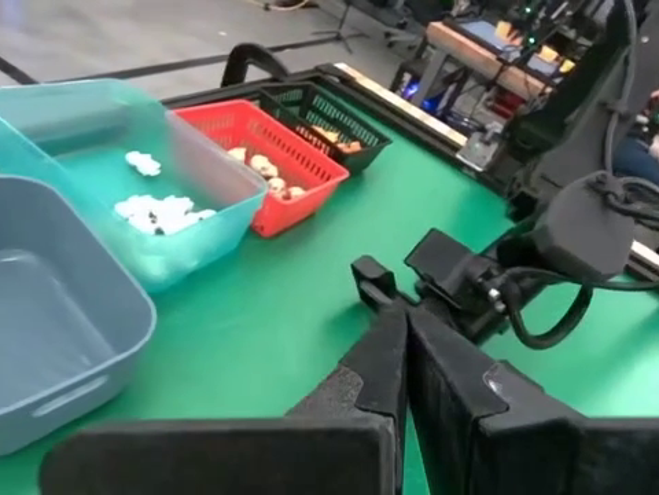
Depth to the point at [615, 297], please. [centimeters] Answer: About 62.1 cm.
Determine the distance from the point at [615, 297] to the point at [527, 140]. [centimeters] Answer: About 26.9 cm.
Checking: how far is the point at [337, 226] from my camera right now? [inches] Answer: About 19.3 in.
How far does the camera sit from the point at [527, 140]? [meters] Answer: About 0.667 m.
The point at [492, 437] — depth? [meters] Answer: About 0.051 m.
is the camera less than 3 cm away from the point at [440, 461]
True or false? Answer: False.
